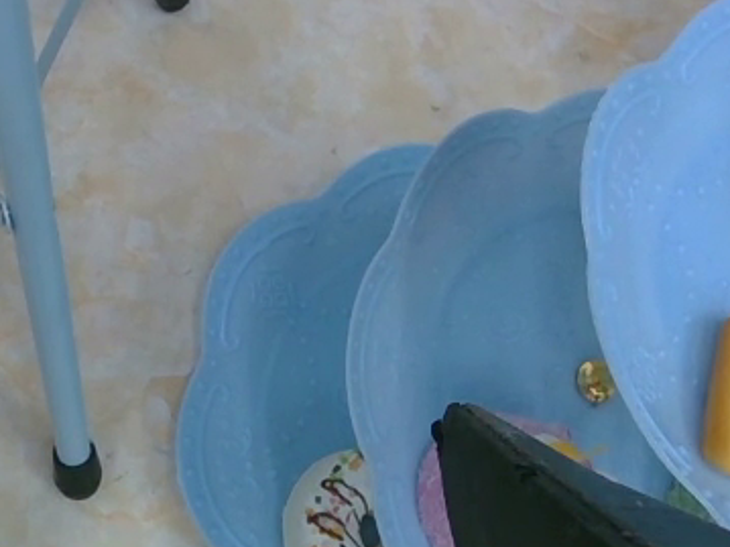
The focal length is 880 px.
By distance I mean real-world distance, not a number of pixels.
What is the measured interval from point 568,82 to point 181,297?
0.821 ft

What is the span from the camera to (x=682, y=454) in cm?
19.7

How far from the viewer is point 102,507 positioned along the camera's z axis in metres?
0.348

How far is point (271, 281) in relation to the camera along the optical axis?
1.304 ft

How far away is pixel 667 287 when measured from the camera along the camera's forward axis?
0.215 metres

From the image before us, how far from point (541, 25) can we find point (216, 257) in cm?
23.7

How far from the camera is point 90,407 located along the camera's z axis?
361 millimetres

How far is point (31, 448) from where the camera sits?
1.136ft

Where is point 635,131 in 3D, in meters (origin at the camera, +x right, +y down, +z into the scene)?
(0.060, -0.032, 0.220)

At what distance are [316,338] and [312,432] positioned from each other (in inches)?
1.71

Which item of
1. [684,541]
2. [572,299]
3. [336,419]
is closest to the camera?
[684,541]

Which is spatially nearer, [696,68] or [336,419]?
[696,68]

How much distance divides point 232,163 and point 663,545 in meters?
0.354

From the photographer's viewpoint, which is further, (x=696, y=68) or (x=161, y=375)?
(x=161, y=375)

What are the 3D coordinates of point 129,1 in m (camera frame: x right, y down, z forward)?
(-0.120, -0.139, 0.438)

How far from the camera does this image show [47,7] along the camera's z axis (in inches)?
16.64

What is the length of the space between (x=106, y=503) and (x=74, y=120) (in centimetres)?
18.1

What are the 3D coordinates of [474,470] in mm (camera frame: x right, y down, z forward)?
(16, 30, 135)

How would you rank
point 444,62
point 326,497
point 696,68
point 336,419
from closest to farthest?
point 696,68 → point 326,497 → point 336,419 → point 444,62

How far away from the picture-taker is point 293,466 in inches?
14.69

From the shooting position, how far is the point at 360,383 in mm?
271

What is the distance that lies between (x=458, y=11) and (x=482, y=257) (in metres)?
0.237

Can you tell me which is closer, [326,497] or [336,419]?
[326,497]
